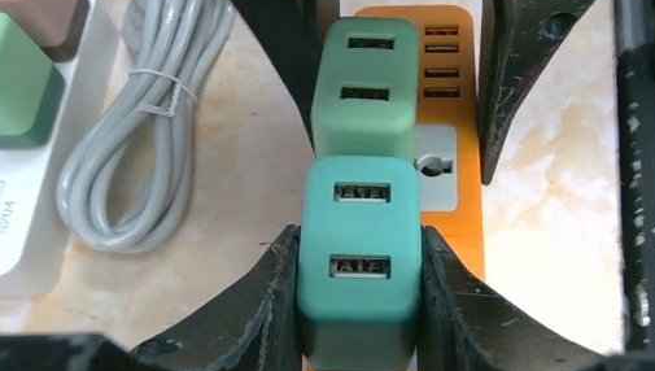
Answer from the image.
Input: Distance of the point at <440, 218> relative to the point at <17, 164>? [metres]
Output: 0.19 m
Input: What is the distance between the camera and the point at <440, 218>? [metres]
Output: 0.17 m
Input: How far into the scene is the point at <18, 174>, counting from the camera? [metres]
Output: 0.25 m
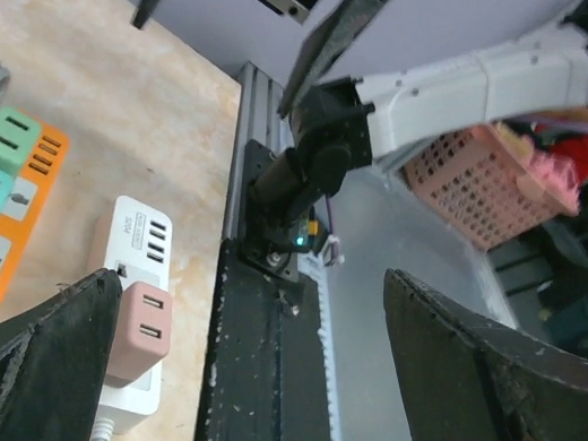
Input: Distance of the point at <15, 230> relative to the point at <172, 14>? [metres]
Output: 0.52 m
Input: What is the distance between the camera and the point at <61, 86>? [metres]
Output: 0.42 m
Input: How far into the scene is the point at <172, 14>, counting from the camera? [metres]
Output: 0.69 m
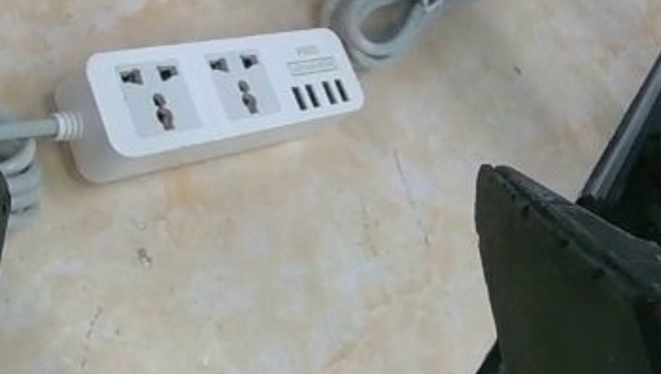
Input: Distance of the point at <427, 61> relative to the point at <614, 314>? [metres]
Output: 0.43 m
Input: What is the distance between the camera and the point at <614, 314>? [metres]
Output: 0.10 m
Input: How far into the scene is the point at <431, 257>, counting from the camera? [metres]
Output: 0.47 m
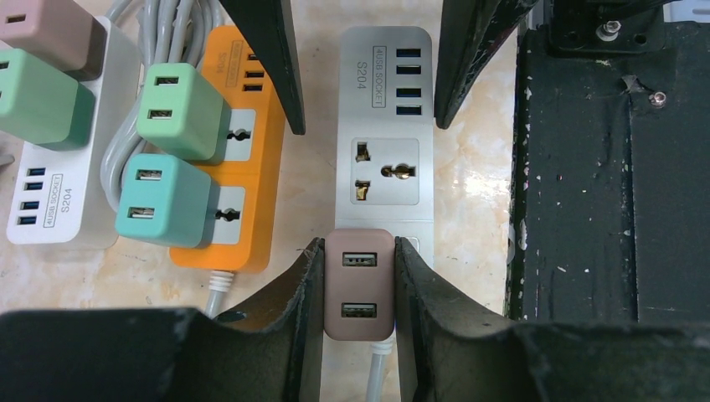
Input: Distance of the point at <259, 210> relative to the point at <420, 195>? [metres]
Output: 0.09 m
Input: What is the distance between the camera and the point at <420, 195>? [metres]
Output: 0.18 m
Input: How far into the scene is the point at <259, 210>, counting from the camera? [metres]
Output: 0.21 m
